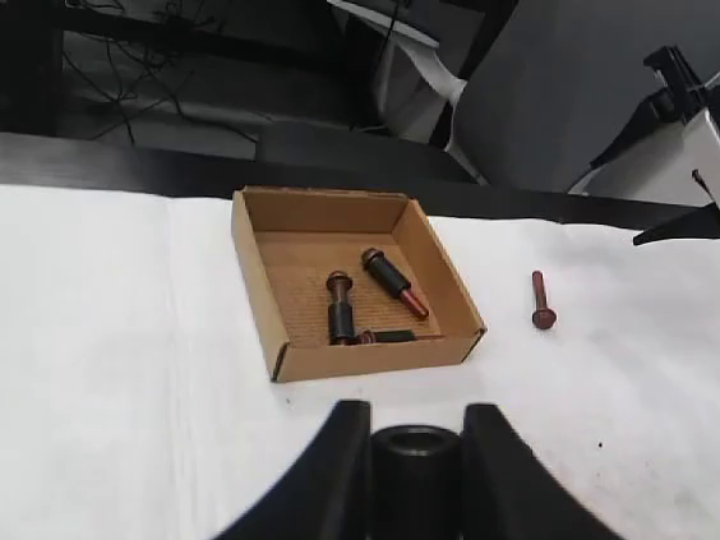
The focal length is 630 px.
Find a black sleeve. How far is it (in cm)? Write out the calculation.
Location: (411, 499)
Opposite edges: (369, 518), (461, 520)
Size in the image = sqrt((461 - 369)^2 + (520 - 518)^2) = 92 px
True size ≈ 1.6 cm
Distance = focal length * true size / size in the image = 630 * 1.6 / 92 = 11.0 cm
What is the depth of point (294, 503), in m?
0.080
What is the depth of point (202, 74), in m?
2.004
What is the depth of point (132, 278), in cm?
43.0
